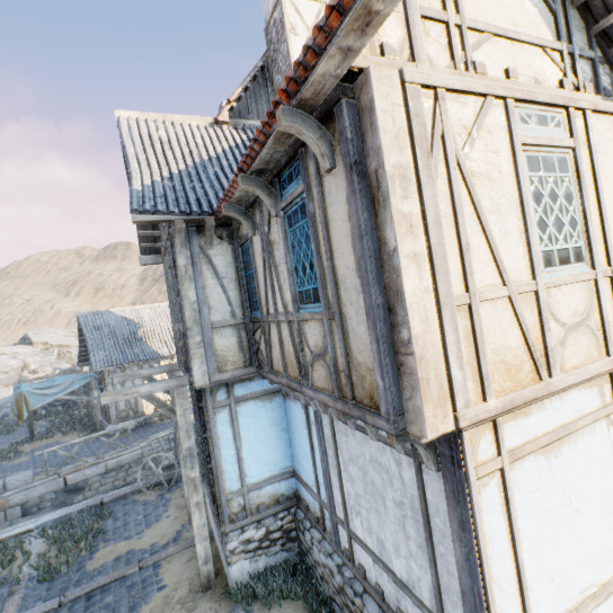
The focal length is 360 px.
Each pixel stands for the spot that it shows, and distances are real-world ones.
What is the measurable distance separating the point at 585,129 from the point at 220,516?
8.44 m

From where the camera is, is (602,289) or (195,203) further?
(195,203)

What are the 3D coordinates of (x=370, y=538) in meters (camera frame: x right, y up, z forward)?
(0.88, -3.17, 5.06)

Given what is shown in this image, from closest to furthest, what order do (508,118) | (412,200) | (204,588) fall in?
1. (412,200)
2. (508,118)
3. (204,588)

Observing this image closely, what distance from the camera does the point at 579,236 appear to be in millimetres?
3786

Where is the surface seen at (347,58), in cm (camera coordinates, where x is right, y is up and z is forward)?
(30, 182, 257)

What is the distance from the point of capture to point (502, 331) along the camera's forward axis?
3.24 meters

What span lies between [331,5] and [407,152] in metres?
1.16

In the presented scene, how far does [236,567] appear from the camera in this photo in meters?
7.06

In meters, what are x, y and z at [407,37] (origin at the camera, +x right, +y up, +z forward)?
(0.90, 2.40, 3.10)

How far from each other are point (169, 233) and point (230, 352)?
2.48 meters

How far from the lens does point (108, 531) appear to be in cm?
989

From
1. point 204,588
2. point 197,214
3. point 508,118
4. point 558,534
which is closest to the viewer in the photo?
point 508,118

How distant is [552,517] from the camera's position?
367 centimetres

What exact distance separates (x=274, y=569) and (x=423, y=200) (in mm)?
7549

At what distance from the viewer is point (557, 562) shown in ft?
12.0

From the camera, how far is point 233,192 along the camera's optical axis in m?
5.29

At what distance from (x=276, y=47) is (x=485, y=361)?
30.7 feet

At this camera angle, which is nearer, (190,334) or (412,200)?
(412,200)

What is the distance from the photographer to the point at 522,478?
3.52m

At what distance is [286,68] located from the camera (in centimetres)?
851

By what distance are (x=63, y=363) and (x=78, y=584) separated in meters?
29.4
